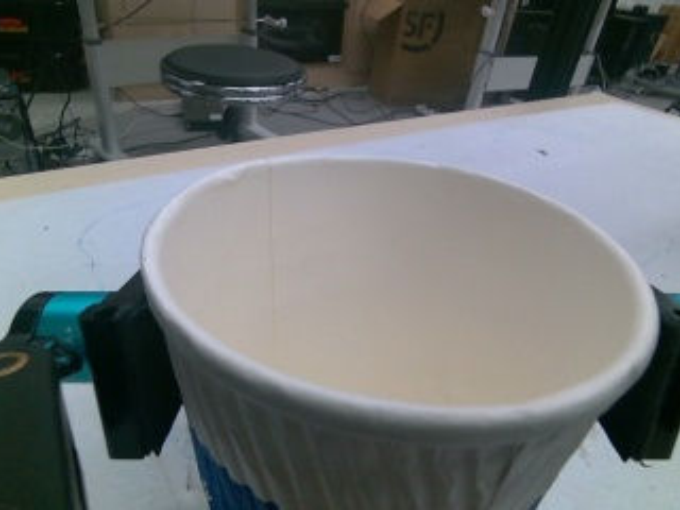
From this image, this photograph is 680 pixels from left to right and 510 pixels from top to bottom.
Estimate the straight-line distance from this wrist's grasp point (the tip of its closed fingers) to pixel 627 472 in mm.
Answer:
111

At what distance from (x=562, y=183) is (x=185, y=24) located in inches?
71.24

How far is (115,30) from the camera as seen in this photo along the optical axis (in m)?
1.684

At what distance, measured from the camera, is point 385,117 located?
2341 millimetres

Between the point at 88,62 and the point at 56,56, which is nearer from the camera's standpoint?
the point at 88,62

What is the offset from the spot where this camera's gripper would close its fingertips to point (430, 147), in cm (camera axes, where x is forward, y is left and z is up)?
(25.4, -6.3, 9.1)

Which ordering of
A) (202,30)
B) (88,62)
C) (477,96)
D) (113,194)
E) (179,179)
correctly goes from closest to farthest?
(113,194) → (179,179) → (88,62) → (202,30) → (477,96)

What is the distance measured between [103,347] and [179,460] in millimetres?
82

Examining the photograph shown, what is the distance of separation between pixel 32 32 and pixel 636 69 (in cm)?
392.6

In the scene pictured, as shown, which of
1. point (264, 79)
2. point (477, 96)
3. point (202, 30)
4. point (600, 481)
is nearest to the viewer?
point (600, 481)

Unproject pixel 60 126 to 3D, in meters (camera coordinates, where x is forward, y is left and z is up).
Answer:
(1.795, 1.114, 0.513)

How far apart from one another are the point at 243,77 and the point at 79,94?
5.836 ft

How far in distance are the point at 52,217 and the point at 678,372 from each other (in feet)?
0.850

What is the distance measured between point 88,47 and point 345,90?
1564 mm

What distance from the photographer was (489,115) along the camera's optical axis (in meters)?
0.476

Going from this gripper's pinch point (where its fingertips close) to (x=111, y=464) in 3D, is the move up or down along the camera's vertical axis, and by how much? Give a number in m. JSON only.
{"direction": "down", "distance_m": 0.054}

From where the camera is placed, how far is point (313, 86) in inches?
103.47

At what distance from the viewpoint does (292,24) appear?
2413 mm

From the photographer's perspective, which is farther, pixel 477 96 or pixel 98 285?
pixel 477 96

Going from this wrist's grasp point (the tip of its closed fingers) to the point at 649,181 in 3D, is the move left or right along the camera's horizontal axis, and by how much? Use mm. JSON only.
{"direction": "right", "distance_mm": 233}

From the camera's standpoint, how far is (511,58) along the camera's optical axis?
2061mm

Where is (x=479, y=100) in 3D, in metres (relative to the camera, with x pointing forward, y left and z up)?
(2.143, -0.645, 0.716)

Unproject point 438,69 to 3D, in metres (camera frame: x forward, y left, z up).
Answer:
(2.471, -0.529, 0.998)

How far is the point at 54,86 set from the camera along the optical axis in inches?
88.06

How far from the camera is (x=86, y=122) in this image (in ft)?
6.191

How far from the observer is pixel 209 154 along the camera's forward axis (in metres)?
0.317
